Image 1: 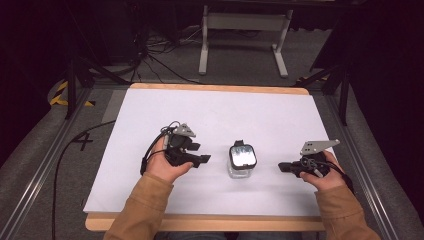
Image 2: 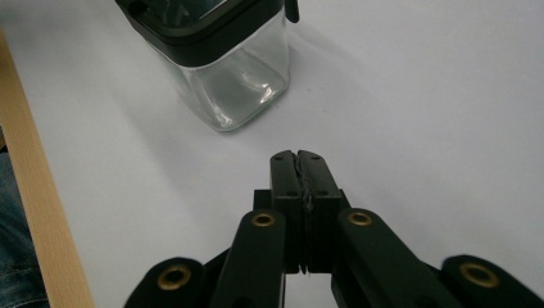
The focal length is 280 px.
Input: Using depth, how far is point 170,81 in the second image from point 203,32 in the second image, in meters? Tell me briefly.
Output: Approximately 0.116m.
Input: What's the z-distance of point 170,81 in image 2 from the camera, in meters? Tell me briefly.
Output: It's 0.227m away.
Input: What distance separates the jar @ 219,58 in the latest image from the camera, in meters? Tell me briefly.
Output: Roughly 0.137m.
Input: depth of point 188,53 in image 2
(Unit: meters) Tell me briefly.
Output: I'd say 0.128m.
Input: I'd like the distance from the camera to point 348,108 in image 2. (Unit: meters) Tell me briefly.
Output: The camera is 0.196m from point 348,108 in image 2.
